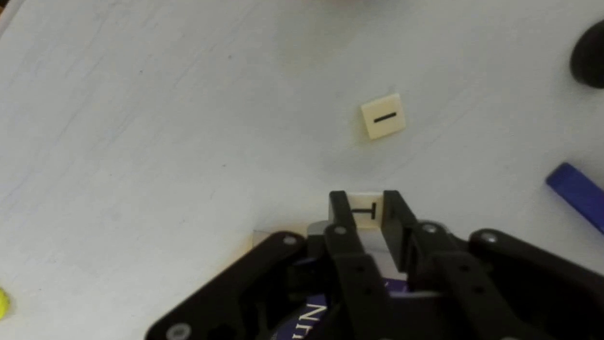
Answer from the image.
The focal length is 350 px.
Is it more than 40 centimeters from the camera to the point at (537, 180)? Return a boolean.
False
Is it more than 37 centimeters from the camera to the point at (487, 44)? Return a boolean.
False
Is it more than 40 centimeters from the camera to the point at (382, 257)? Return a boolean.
False
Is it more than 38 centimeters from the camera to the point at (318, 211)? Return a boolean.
False
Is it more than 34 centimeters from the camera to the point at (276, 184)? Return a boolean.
False
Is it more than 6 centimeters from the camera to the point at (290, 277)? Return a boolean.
True
